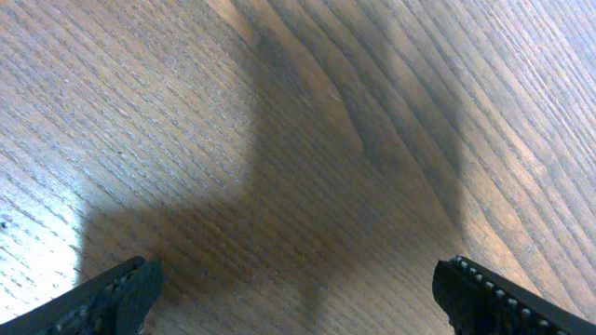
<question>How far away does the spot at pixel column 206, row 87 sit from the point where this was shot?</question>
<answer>11 cm</answer>
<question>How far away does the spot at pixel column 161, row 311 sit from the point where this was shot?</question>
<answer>10 cm</answer>
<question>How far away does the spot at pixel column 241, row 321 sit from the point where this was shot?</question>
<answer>11 cm</answer>
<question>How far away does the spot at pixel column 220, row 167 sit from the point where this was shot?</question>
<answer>11 cm</answer>
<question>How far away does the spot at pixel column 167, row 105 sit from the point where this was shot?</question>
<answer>10 cm</answer>
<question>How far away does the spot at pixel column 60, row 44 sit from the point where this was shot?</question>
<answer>9 cm</answer>
